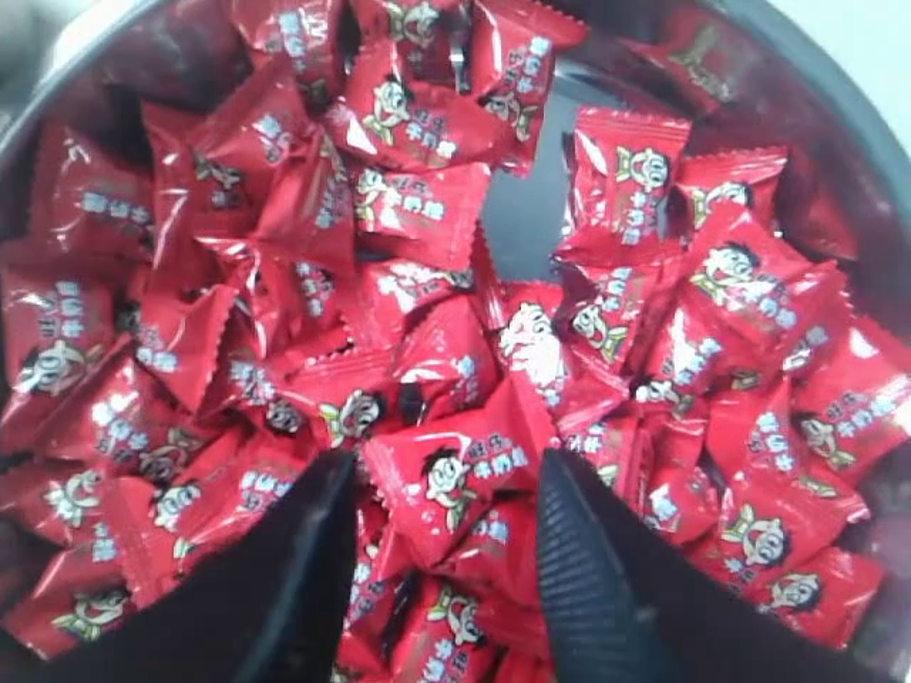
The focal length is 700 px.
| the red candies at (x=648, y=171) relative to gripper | right by 5 cm, up by 4 cm, forward by 7 cm |
